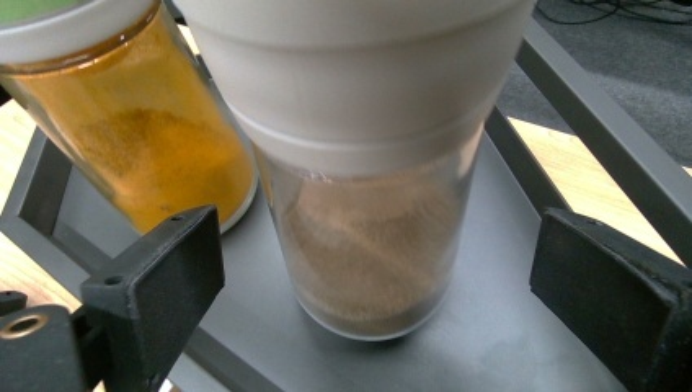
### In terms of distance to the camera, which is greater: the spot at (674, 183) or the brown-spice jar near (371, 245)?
The spot at (674, 183)

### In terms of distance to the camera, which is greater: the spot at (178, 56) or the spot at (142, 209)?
The spot at (142, 209)

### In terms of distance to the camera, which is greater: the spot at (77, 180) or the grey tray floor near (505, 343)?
The spot at (77, 180)

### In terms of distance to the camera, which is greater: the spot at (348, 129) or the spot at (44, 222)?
The spot at (44, 222)

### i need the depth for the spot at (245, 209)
Approximately 19.9 centimetres

